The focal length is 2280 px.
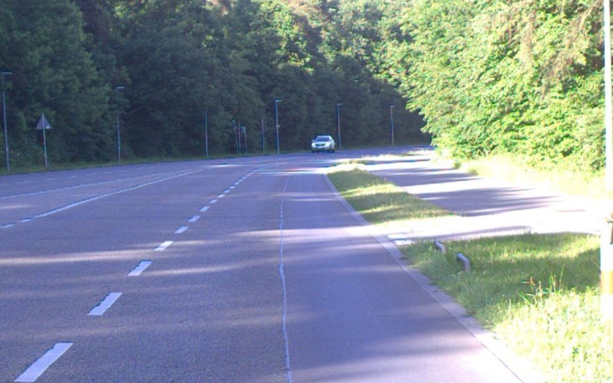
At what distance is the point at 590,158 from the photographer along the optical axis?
65044 millimetres

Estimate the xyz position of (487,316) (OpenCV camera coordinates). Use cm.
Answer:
(163, 112, 2068)

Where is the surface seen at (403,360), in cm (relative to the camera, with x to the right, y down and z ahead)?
(71, 123, 1671)

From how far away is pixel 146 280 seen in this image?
84.0 ft

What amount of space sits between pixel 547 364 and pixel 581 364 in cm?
62

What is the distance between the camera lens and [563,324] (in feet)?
60.1

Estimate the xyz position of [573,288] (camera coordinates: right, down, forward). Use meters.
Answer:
(2.70, 0.97, 23.14)

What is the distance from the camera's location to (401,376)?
15.4 m

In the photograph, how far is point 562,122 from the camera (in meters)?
71.8

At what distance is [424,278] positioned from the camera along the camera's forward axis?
1052 inches

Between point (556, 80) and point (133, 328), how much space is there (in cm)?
5824

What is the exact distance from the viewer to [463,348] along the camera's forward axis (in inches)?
697

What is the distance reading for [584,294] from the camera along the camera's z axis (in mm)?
21676

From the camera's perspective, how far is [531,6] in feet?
209
